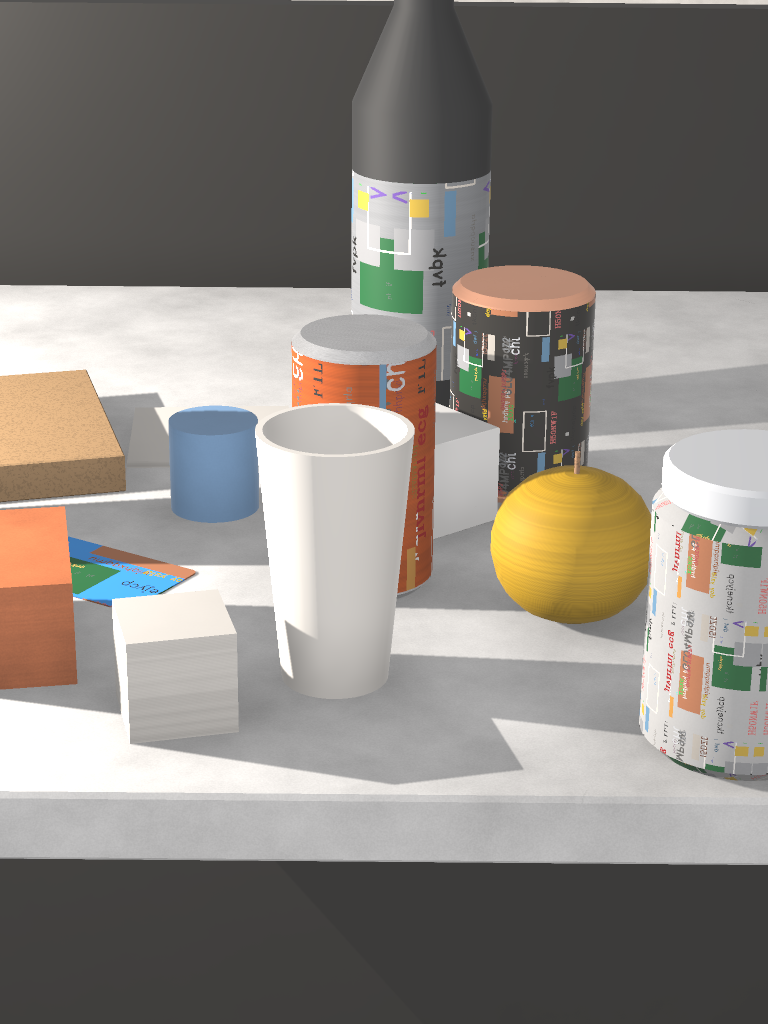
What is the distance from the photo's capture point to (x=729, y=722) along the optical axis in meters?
0.789

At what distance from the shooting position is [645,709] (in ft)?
2.694

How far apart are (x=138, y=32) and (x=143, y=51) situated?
1.3cm

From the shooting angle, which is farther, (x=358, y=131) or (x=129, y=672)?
(x=358, y=131)

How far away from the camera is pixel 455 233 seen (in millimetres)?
1105

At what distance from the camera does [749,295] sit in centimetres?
144.1

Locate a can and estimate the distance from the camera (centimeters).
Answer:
(525, 364), 104.0 centimeters

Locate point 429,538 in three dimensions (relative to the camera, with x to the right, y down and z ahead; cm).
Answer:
(2.1, 1.2, 96.3)

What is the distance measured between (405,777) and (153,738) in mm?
105

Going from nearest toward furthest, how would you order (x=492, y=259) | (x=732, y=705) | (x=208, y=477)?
(x=732, y=705), (x=208, y=477), (x=492, y=259)

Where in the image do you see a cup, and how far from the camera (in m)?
(334, 540), 0.832 m

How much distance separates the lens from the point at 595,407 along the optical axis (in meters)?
1.216

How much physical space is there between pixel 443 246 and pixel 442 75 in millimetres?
90

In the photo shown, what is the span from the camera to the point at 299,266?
4.738ft

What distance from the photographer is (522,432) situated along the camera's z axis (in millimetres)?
1053

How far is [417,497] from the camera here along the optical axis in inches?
37.17

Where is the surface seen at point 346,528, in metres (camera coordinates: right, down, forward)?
(-0.015, 0.007, 0.830)

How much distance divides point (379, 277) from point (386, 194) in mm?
46

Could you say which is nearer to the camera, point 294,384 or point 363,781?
point 363,781
